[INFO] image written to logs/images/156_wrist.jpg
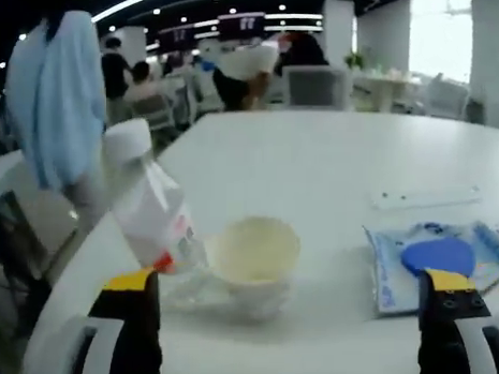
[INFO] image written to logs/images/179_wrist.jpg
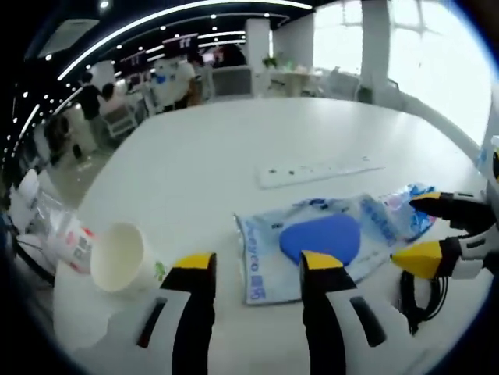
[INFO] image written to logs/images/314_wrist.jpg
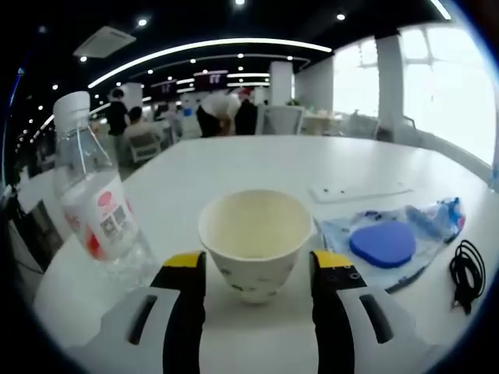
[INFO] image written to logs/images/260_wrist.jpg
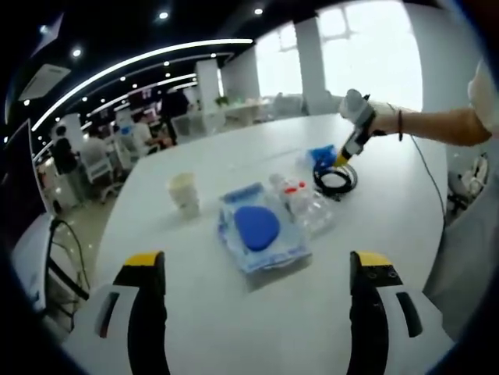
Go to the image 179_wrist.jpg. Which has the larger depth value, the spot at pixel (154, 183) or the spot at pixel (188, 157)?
The spot at pixel (188, 157)
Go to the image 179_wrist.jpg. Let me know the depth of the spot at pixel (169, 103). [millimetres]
1724 millimetres
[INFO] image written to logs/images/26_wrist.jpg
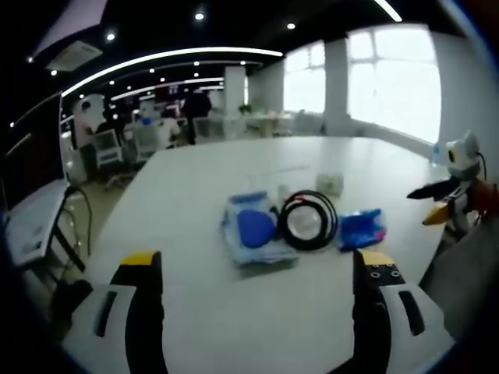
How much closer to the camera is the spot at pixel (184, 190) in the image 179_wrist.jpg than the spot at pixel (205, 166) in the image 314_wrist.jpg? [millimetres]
150 millimetres
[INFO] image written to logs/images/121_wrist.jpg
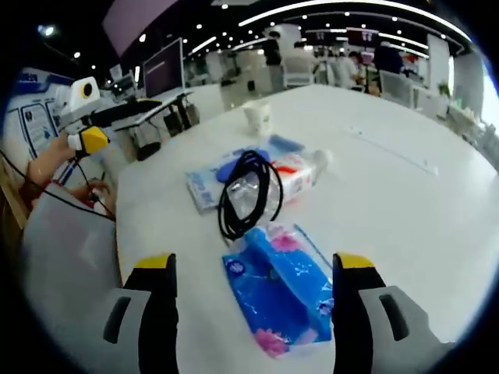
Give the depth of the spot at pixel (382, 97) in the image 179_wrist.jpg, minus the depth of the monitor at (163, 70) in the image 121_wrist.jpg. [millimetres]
353 millimetres
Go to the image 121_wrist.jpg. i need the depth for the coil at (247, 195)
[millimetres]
234 millimetres
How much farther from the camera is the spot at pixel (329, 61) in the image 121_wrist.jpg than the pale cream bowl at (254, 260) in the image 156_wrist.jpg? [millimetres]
2057 millimetres
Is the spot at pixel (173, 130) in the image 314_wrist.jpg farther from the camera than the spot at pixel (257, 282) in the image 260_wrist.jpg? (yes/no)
Yes
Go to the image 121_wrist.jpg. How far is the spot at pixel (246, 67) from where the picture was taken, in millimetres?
4226 millimetres
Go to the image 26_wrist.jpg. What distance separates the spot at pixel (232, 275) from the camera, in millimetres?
224 millimetres
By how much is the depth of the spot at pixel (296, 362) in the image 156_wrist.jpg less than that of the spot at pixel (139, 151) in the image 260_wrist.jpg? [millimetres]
1736 millimetres
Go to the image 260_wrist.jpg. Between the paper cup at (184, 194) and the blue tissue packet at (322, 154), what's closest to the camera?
The paper cup
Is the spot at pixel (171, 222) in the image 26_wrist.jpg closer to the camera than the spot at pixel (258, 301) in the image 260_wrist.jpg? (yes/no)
No
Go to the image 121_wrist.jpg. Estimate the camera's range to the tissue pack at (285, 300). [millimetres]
121 millimetres
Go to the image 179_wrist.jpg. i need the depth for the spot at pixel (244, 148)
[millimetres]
356 millimetres
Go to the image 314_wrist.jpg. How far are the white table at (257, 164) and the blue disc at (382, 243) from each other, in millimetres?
331 millimetres
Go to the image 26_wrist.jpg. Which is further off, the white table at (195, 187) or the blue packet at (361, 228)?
The white table
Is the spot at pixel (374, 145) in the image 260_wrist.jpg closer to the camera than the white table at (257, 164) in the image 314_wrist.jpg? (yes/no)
No
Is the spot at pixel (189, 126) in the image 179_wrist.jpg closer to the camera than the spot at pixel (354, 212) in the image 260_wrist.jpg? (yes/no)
No
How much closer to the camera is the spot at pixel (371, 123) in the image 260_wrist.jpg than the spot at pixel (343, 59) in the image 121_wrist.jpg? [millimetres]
1275 millimetres
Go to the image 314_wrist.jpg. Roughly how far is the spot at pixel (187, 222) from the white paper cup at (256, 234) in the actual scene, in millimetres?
131 millimetres
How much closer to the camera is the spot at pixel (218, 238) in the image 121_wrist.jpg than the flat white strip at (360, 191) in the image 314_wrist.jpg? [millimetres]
67 millimetres
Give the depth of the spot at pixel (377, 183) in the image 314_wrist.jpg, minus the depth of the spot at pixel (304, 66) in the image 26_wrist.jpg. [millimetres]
-2854 millimetres
